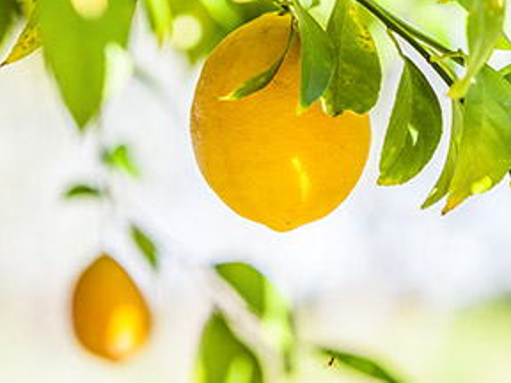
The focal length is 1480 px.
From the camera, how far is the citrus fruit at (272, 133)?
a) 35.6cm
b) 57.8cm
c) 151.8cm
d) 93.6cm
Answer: b
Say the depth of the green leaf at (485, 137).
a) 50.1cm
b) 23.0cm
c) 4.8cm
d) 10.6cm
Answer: a
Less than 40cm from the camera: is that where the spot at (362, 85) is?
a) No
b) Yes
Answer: a
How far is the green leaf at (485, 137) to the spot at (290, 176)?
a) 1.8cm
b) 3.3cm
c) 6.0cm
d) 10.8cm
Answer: d
